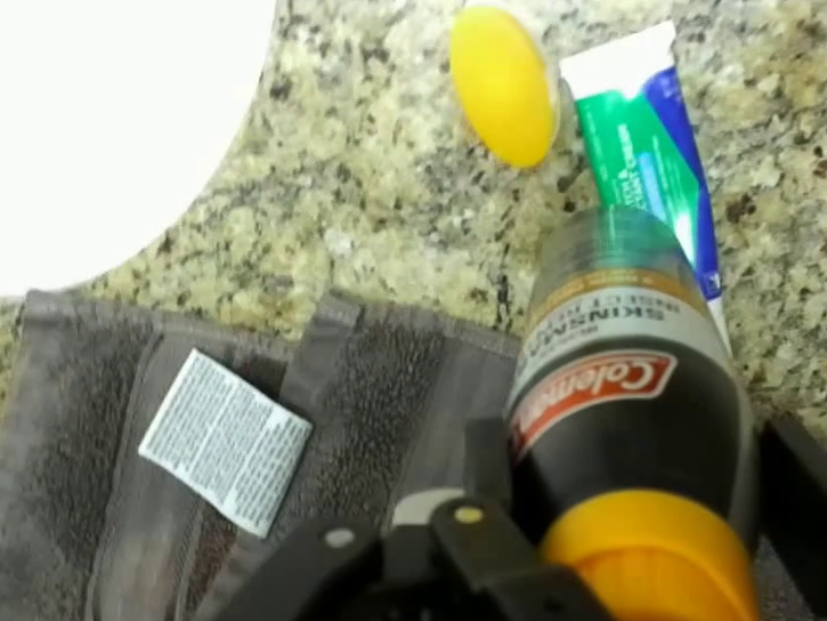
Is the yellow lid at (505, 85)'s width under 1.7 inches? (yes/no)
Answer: Yes
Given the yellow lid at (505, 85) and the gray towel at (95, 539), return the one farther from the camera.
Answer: The gray towel
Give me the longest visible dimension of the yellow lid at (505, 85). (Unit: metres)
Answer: 0.04 metres
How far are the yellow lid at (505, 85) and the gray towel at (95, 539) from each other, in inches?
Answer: 10 inches
